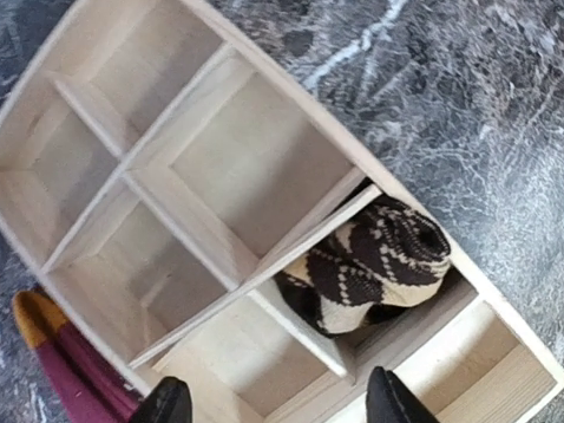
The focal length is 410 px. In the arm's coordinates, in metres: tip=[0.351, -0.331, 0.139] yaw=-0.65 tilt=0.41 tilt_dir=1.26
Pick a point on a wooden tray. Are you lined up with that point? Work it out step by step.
Wooden tray: at (241, 170)
Going straight down, the gripper lands at: (304, 284)
Offset right in the picture ≈ -0.036 m
Offset up in the picture ≈ 0.052 m
Picture right, in the arm's axes = (cos(yaw), sin(yaw)) = (cos(-0.65), sin(-0.65)) = (0.796, -0.605)
Picture up, in the arm's axes = (-sin(yaw), cos(yaw)) = (0.605, 0.796)
Move = offset right × picture right + offset up × picture up = -0.036 × (0.796, -0.605) + 0.052 × (0.605, 0.796) = (0.003, 0.063) m
Goal = tip + move = (0.351, -0.331) + (0.003, 0.063) = (0.354, -0.268) m
Length of the move = √(0.003² + 0.063²) = 0.063 m
Lined up (within 0.02 m)? 0.063 ≥ 0.02, so no
